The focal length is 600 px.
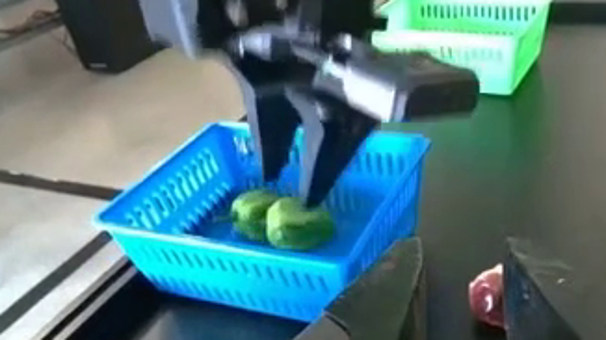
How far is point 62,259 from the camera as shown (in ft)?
6.77

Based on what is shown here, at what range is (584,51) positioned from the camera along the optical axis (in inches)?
20.51

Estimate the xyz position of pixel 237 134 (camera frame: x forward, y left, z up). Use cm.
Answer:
(40.1, 4.0, 2.3)

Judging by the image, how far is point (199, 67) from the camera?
335.1 cm

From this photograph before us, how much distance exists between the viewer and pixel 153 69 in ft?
11.41

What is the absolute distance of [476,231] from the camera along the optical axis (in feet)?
1.12

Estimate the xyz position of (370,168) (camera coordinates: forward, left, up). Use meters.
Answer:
(0.359, -0.041, 0.001)

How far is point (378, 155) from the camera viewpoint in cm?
35.2

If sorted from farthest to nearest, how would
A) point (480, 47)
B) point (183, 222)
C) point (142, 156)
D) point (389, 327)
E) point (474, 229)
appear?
point (142, 156) > point (480, 47) > point (183, 222) > point (474, 229) > point (389, 327)

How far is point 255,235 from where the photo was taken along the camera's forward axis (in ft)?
1.22

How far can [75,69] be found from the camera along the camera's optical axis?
3693 mm

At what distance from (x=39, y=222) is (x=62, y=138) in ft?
2.31

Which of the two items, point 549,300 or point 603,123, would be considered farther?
point 603,123

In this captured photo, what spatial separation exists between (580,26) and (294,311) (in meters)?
0.44

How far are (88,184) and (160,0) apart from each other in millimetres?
2335

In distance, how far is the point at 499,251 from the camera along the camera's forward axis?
0.32 m

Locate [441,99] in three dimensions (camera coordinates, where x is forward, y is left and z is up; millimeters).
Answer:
(234, -55, 28)

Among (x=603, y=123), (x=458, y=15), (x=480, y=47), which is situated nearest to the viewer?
(x=603, y=123)

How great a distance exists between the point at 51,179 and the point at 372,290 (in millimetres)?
2689

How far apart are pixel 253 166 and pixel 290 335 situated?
13.3 centimetres

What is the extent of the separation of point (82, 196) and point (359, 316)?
2.47 meters

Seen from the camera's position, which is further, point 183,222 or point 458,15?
point 458,15

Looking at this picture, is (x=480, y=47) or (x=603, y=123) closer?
(x=603, y=123)
